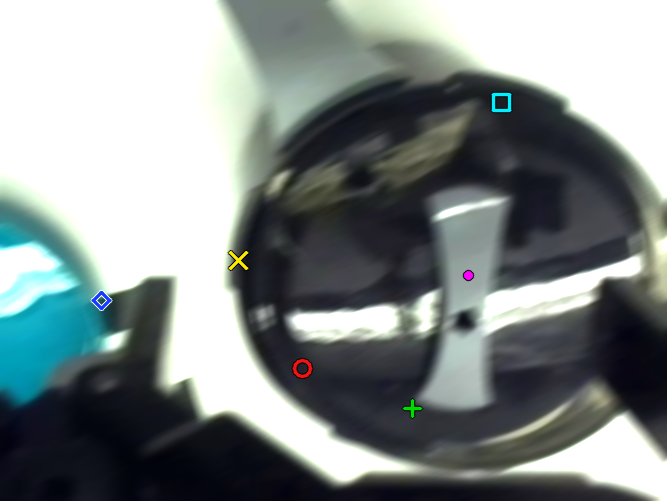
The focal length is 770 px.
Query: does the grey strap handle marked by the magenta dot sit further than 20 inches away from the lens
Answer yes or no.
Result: No
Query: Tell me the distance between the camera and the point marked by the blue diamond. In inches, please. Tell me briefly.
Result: The depth is 11.5 inches.
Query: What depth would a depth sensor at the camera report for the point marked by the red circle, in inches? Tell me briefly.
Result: Its depth is about 8.0 inches.
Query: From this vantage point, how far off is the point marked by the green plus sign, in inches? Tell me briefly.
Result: Around 8.3 inches.
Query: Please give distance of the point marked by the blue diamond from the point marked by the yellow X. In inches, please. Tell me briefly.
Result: My estimate is 4.6 inches.
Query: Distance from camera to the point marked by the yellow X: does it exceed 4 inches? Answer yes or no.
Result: Yes
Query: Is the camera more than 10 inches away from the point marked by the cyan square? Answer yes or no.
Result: No
